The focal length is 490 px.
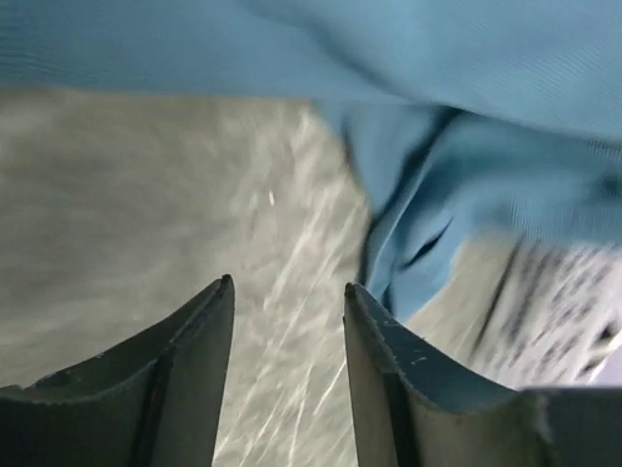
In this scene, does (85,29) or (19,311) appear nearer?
(85,29)

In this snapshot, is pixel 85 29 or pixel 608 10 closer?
pixel 85 29

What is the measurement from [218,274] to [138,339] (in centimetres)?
12.2

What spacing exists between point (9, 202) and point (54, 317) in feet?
0.147

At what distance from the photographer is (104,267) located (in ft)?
0.570

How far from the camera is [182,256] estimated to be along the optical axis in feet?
0.649

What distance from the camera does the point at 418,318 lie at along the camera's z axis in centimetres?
40.3

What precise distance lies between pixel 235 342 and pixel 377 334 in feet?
0.504

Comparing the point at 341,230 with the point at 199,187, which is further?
the point at 341,230

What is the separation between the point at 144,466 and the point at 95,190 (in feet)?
0.371

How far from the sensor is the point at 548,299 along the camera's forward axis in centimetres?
48.6

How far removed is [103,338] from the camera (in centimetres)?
18.4

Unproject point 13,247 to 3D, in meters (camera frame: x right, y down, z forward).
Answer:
(-0.091, 0.004, 0.148)

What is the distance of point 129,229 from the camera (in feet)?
0.577

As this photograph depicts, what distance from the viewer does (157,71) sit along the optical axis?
0.507ft

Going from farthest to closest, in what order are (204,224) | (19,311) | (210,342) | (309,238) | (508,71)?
(309,238) > (204,224) > (508,71) > (19,311) > (210,342)

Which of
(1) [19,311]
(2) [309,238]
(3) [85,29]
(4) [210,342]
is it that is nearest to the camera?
(4) [210,342]

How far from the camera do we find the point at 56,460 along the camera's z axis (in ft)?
0.171

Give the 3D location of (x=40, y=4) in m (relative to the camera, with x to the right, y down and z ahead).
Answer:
(-0.071, -0.060, 0.127)

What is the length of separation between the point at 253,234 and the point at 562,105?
137mm

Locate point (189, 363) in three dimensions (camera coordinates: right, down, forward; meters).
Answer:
(-0.023, 0.025, 0.094)

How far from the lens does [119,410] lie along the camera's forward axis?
0.200ft

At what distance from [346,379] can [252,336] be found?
12.1 centimetres
